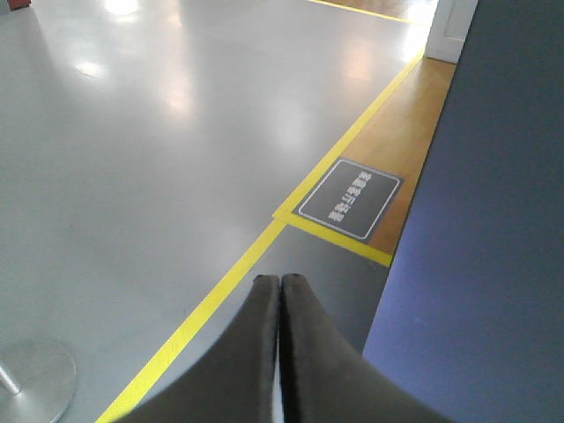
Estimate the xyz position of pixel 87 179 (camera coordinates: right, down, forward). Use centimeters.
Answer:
(-76.5, -6.9, 174.1)

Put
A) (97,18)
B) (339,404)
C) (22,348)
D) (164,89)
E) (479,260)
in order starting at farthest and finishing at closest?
(97,18), (164,89), (22,348), (479,260), (339,404)

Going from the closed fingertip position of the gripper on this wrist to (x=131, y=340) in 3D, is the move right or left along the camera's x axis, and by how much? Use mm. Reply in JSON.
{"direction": "left", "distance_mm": 410}

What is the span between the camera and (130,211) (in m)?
1.60

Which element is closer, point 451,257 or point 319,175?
point 451,257

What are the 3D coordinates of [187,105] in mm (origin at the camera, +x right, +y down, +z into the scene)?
(-474, -463, 2214)

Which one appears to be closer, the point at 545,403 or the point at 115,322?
the point at 545,403

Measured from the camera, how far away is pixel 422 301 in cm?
61.7

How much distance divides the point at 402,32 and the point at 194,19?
1.47m

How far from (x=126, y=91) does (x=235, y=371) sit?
2.44m

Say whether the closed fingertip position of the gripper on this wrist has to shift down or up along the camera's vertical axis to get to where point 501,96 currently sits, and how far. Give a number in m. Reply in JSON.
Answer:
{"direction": "up", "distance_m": 0.125}

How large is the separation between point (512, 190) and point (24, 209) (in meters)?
1.64

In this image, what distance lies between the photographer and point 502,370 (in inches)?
24.20

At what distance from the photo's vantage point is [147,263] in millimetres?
1417

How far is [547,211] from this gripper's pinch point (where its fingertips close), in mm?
433

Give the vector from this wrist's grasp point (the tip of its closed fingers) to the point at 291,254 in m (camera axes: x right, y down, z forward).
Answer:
(0.033, 0.163, 1.340)

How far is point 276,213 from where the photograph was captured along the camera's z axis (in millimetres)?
1613

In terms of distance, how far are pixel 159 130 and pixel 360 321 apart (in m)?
1.28

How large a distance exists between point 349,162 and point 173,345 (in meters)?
1.05

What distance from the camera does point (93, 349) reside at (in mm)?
1185

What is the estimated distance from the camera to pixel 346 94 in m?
2.35

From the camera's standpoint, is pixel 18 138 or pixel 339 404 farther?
pixel 18 138

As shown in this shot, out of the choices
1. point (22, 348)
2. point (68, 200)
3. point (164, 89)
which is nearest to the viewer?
point (22, 348)

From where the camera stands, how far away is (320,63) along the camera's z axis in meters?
2.66

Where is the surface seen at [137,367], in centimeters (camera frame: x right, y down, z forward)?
(-37.6, 44.6, 115.2)

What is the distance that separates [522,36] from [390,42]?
2.77 meters

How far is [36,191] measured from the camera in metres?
1.68
